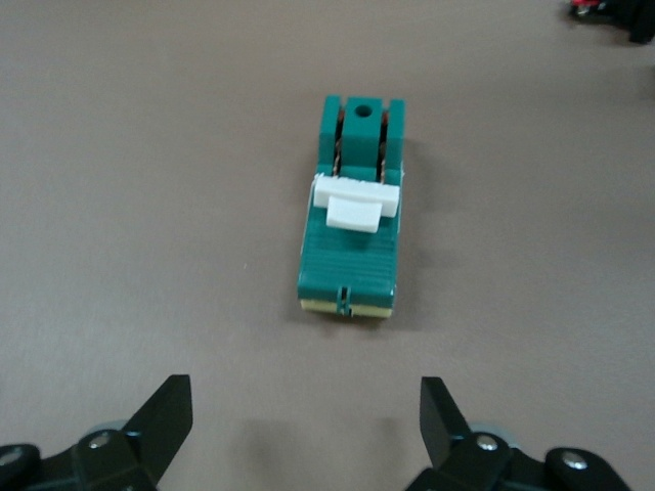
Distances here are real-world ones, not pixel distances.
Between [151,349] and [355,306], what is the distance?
0.329ft

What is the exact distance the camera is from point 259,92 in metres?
0.273

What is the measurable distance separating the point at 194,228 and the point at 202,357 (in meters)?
0.073

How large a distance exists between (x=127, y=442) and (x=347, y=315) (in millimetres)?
110

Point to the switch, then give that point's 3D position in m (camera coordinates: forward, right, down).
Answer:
(350,208), at (0.173, 0.009, -0.018)

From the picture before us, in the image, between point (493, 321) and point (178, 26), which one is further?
point (178, 26)

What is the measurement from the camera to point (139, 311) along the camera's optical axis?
20.0 cm

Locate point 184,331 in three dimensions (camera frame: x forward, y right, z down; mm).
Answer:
(194, -72, 40)

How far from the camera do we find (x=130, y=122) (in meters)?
0.264

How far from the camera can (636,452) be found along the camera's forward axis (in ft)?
0.534

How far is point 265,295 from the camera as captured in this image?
0.202 metres

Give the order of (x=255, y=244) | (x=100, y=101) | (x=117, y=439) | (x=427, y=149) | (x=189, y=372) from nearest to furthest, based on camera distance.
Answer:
(x=117, y=439) → (x=189, y=372) → (x=255, y=244) → (x=427, y=149) → (x=100, y=101)

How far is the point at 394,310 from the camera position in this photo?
0.195 metres

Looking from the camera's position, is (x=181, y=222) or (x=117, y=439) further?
(x=181, y=222)

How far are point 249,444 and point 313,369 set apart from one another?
0.041 meters

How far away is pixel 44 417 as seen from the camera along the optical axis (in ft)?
0.581

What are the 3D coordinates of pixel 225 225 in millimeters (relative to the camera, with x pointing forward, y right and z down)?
(222, -59, -14)

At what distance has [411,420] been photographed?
0.171 meters
